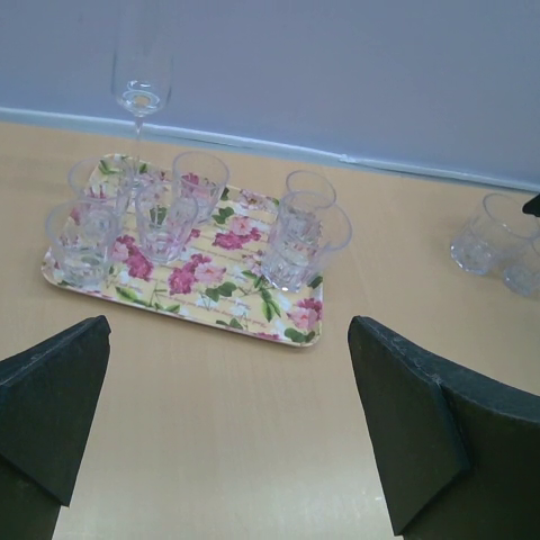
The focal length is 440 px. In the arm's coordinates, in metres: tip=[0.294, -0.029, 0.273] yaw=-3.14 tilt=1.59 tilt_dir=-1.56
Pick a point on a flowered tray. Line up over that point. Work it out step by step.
Flowered tray: pixel (216, 287)
Going straight down, the gripper lands at: (157, 506)
Gap right in the picture ≈ 0.036 m
Gap up in the picture ≈ 0.220 m
Picture right, in the arm's axes = (cos(yaw), sin(yaw)) = (cos(-3.14), sin(-3.14)) = (-1.000, -0.002)
Picture up, in the arm's axes = (-sin(yaw), cos(yaw)) = (0.002, -1.000)
Move = gap right × picture right + gap up × picture up = 0.036 × (-1.000, -0.002) + 0.220 × (0.002, -1.000) = (-0.036, -0.220) m
Goal = tip + move = (0.294, -0.029) + (-0.036, -0.220) = (0.258, -0.249) m
Distance to move = √((-0.036)² + (-0.220)²) = 0.223 m
Lined up before the move (within 0.02 m)? 0.223 ≥ 0.02, so no
